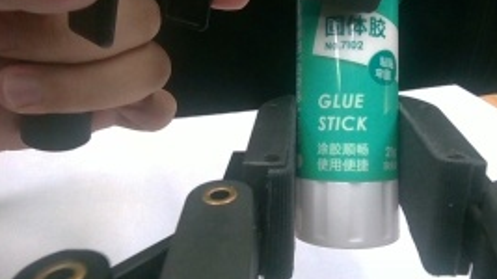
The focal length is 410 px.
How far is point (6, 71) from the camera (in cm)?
12.5
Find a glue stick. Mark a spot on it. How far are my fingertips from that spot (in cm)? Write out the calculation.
Where the fingertips would meet: pixel (334, 127), depth ≈ 11.2 cm
Glue stick: pixel (347, 45), depth ≈ 8.4 cm
Forward = object depth - fingertip depth = 8.4 - 11.2 = -2.8 cm
Right of the fingertips ≈ 0.0 cm
Down from the fingertips ≈ -1.9 cm
Distance = √(forward² + right² + down²) = √((-2.8)² + 0.0² + (-1.9)²) = 3.4 cm
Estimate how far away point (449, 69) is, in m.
1.44
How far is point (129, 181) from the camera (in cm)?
29.1
